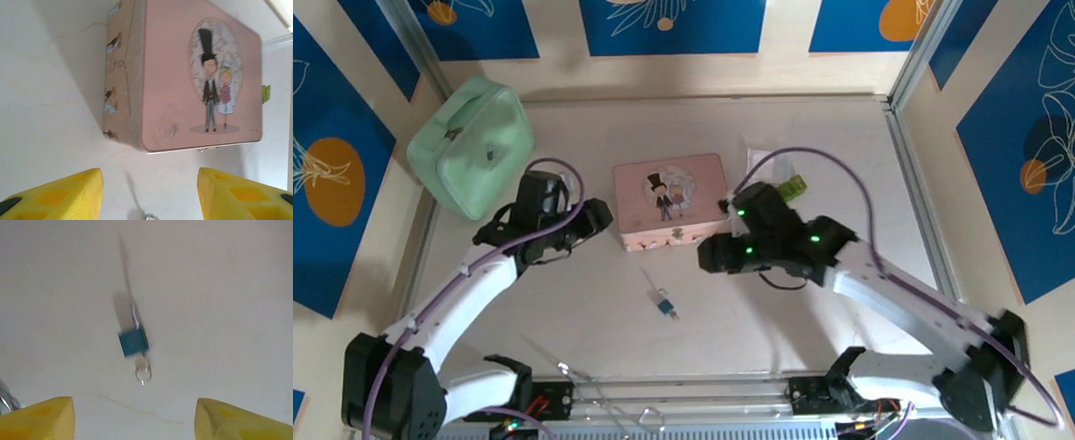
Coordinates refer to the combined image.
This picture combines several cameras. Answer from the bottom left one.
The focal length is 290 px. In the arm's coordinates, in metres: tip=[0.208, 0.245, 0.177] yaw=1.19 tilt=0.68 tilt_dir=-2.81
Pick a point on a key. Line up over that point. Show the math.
Key: pixel (142, 372)
Spot straight below the gripper: (227, 354)
Offset right in the picture ≈ -0.080 m
Offset up in the picture ≈ -0.022 m
Picture right, in the arm's axes = (cos(yaw), sin(yaw)) = (cos(1.19), sin(1.19)) = (0.372, 0.928)
Picture up, in the arm's axes = (-sin(yaw), cos(yaw)) = (-0.928, 0.372)
Move = offset right × picture right + offset up × picture up = -0.080 × (0.372, 0.928) + (-0.022) × (-0.928, 0.372) = (-0.009, -0.082) m
Goal = tip + move = (0.208, 0.245) + (-0.009, -0.082) = (0.199, 0.163) m
Length of the move = √((-0.009)² + (-0.082)²) = 0.082 m
Lined up to begin with (within 0.02 m)? 0.082 ≥ 0.02, so no
